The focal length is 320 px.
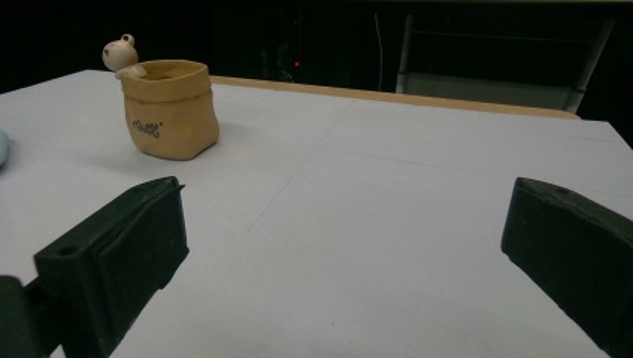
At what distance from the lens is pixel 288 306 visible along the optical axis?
0.563ft

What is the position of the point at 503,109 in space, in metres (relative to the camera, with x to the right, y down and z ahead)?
(0.276, -0.101, 0.461)

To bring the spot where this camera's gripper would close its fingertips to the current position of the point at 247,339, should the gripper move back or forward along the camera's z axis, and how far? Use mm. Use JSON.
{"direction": "forward", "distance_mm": 46}

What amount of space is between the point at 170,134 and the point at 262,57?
57.64 inches

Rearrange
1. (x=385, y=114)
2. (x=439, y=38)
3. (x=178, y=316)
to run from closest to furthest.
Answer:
(x=178, y=316), (x=385, y=114), (x=439, y=38)

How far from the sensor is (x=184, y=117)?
0.929 feet

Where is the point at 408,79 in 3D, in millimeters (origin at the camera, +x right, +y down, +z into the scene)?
(484, -507, 1627)

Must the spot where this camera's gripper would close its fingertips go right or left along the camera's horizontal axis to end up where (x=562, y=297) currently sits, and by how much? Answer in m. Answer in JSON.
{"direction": "right", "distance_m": 0.050}

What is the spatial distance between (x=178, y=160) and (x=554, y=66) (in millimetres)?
1728

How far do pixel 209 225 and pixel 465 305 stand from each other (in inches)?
6.57

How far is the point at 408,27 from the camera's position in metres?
1.496

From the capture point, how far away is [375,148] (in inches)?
12.66

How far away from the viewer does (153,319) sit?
165mm

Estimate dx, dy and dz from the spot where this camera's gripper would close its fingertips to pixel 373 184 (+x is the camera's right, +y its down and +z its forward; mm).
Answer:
(42, 0, 158)

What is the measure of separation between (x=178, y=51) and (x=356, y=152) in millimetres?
1376

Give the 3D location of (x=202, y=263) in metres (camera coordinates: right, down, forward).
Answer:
(-0.068, 0.052, 0.198)

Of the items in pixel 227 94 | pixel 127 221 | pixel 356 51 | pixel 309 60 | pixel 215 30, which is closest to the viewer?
pixel 127 221

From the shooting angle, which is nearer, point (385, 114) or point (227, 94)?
point (385, 114)

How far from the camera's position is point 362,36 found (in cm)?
160.4

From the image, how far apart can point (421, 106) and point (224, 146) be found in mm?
253

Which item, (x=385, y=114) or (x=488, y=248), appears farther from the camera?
(x=385, y=114)

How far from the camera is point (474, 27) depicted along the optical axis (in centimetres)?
144.8

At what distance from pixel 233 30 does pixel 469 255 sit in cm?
148.2

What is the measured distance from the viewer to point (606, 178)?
0.273m

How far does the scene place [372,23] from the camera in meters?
1.561

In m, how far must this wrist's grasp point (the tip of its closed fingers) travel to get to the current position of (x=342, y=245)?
0.107

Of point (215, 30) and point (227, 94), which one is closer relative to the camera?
point (227, 94)
